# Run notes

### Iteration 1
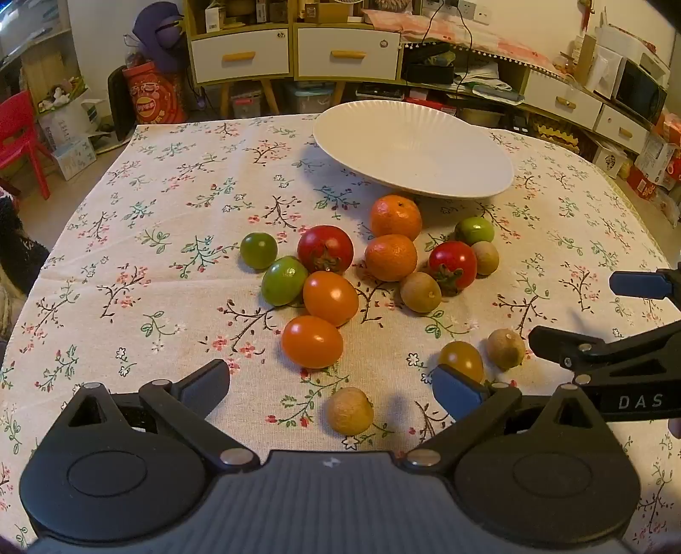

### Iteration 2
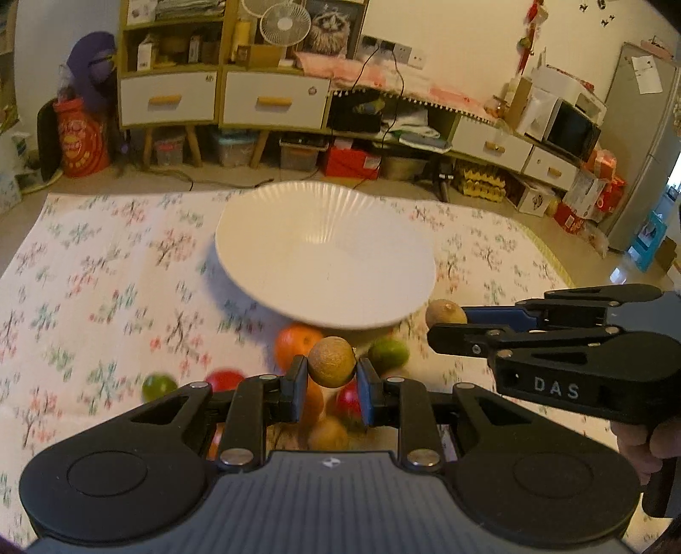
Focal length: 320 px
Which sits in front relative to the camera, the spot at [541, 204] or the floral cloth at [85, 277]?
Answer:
The floral cloth at [85, 277] is nearer the lens.
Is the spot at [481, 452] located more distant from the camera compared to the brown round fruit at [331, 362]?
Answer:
No
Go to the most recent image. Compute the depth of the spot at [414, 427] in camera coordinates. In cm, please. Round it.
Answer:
Close to 7 centimetres.
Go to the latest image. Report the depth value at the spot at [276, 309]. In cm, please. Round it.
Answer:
It's 22 centimetres away.
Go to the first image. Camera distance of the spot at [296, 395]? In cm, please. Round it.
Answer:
Roughly 18 centimetres from the viewpoint.
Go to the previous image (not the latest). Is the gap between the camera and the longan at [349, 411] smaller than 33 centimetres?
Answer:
Yes
